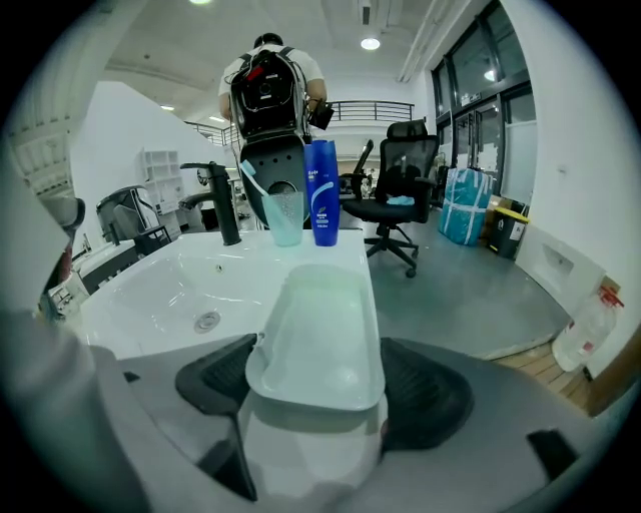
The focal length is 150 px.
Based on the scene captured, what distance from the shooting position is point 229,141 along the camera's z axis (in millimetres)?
3860

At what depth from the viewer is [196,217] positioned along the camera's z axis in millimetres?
2816

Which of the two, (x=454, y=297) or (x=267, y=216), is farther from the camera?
(x=454, y=297)

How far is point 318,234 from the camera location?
0.882ft

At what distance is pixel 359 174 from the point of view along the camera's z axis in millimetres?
1073

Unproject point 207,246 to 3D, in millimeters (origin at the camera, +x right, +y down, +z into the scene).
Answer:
(-281, -38, 323)

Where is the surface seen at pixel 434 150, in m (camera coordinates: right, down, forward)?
(0.789, -0.781, 0.769)

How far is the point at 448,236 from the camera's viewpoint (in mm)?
1573

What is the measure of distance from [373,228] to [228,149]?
5.532 meters

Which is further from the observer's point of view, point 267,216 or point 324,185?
point 267,216

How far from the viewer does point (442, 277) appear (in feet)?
3.123

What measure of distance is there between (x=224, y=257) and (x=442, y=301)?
107.9 cm

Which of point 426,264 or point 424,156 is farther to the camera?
point 426,264

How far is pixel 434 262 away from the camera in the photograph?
1135 mm

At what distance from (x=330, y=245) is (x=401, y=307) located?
71.2cm

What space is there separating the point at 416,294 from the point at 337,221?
2.794ft

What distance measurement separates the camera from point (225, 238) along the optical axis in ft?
1.017
